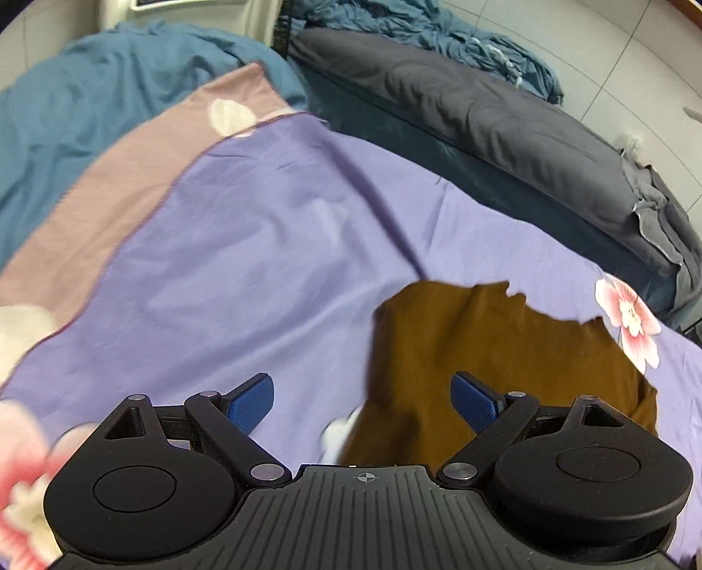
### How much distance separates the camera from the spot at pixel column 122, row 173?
The spot at pixel column 122, row 173 sits about 206 mm away.

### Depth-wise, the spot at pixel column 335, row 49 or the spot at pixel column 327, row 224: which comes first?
The spot at pixel column 327, row 224 is nearer.

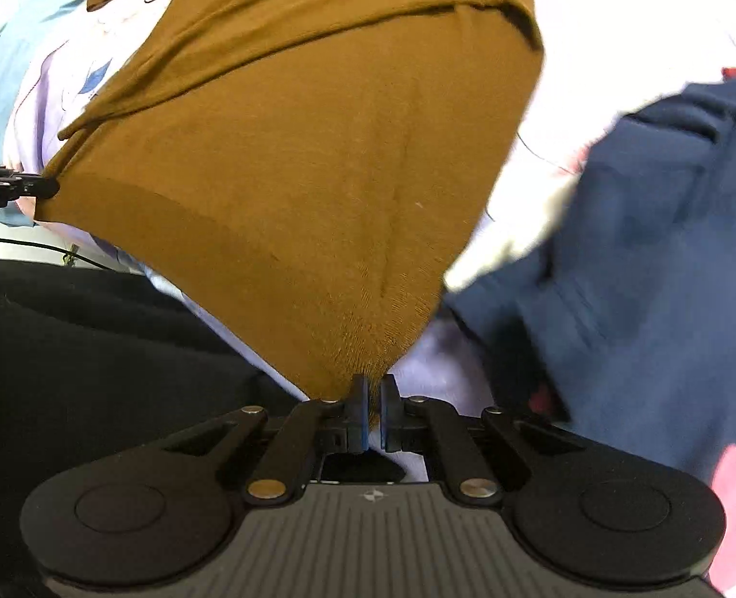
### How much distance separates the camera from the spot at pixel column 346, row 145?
The spot at pixel column 346, row 145 sits about 239 mm away.

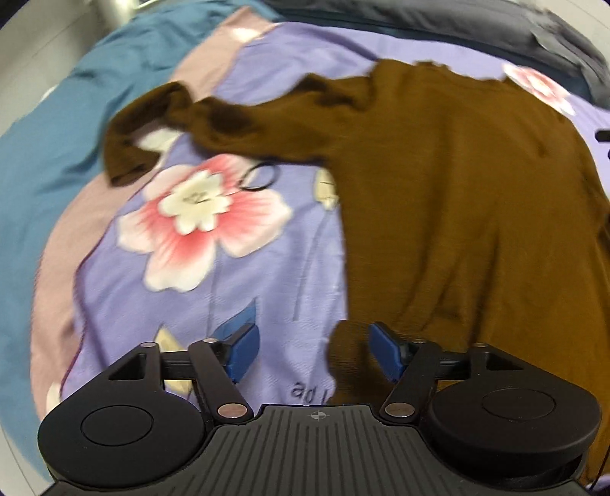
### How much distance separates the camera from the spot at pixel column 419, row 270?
The spot at pixel column 419, row 270 sits about 203 mm away.

